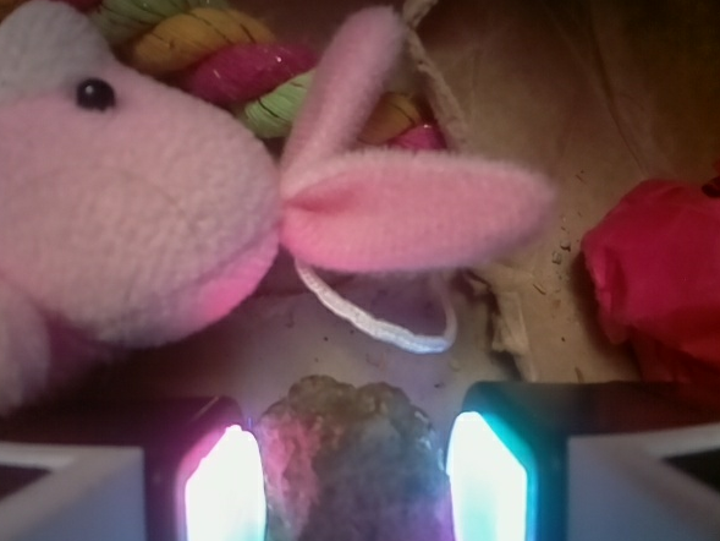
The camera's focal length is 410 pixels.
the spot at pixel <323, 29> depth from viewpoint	84 mm.
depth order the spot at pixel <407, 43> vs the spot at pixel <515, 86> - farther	The spot at pixel <515, 86>.
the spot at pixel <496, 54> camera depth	83 mm.
